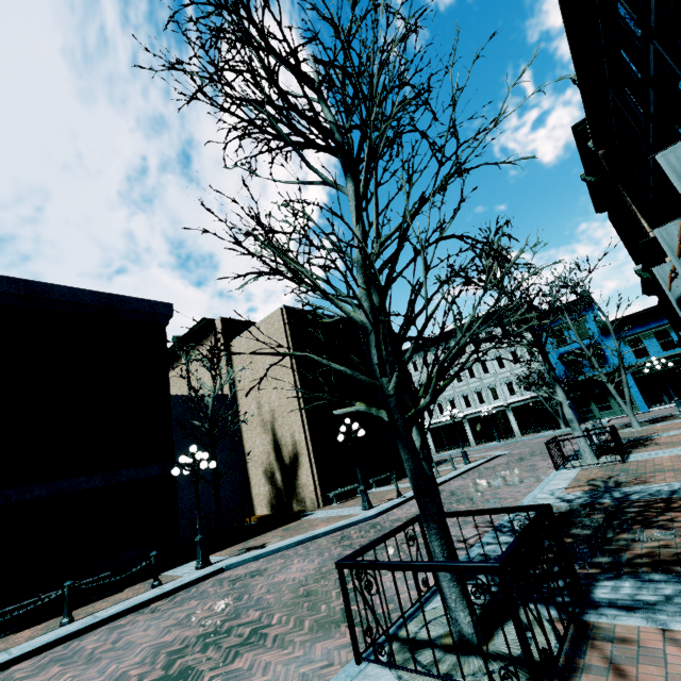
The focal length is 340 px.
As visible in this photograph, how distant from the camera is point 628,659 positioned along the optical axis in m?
3.04

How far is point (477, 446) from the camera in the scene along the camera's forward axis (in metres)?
36.4

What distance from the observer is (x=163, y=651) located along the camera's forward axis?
18.7 ft

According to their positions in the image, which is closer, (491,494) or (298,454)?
(491,494)

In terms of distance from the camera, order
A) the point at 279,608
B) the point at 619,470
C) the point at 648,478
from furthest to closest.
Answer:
1. the point at 619,470
2. the point at 648,478
3. the point at 279,608

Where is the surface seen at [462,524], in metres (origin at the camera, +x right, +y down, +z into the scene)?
(3.21, 4.84, 8.98)

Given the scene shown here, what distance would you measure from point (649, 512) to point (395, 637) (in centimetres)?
553

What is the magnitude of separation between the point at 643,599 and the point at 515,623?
85.4 inches

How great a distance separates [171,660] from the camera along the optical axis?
211 inches

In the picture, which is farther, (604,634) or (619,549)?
(619,549)

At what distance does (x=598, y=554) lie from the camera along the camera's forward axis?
5.14 metres

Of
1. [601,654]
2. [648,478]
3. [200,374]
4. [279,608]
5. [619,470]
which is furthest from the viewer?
[200,374]

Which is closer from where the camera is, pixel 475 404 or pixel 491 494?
pixel 491 494

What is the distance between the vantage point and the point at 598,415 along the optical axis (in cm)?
3062

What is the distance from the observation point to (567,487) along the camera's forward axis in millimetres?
9602

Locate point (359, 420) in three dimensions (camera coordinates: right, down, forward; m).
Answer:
(1.23, 5.29, 22.44)

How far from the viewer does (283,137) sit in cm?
490

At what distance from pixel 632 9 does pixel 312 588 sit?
1462cm

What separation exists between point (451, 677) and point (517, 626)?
106 centimetres

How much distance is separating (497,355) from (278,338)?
2669 cm

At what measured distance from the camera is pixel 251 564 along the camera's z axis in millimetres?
10094

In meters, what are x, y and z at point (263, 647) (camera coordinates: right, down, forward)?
(-1.15, 4.56, 5.05)

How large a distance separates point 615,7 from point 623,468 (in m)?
12.8
